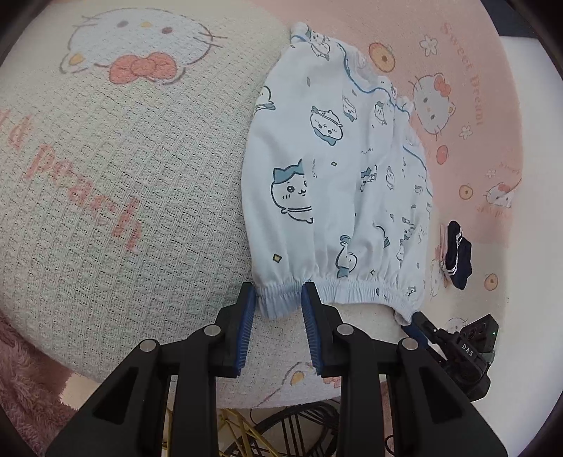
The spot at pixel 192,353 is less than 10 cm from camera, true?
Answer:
Yes.
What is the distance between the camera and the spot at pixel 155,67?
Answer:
9.1 cm.
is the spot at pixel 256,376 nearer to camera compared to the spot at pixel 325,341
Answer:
No.
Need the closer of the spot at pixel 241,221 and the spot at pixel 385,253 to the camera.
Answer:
The spot at pixel 241,221.
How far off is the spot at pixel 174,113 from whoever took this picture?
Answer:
10.0 cm.
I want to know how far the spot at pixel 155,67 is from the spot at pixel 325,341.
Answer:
17.8 cm.
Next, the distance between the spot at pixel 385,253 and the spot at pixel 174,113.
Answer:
21.3 cm.
